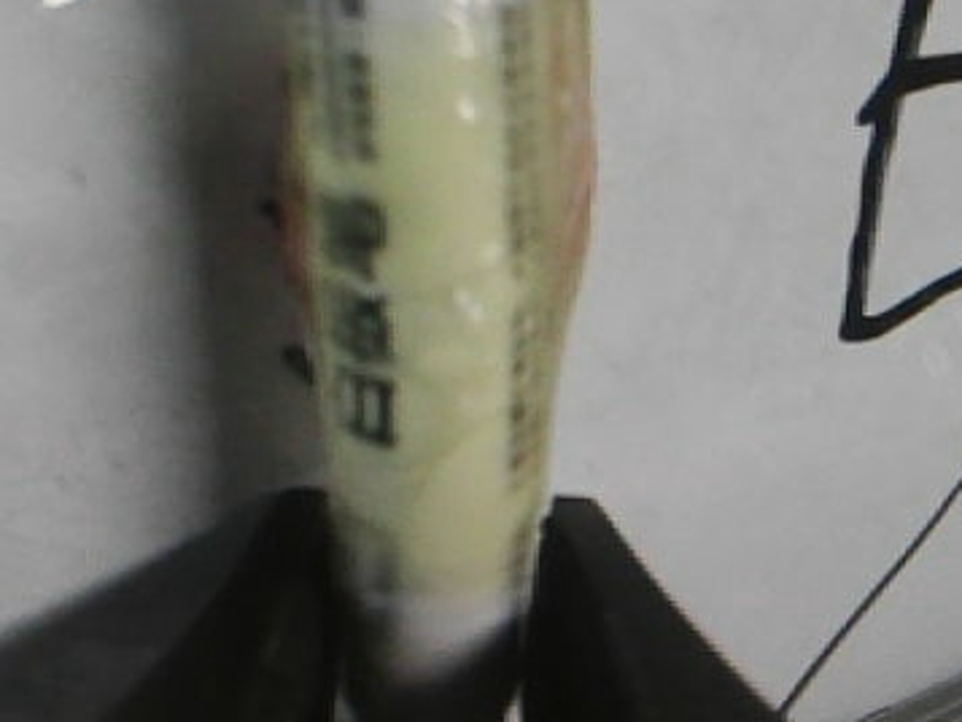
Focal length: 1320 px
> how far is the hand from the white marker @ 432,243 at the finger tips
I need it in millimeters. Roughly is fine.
52 mm.
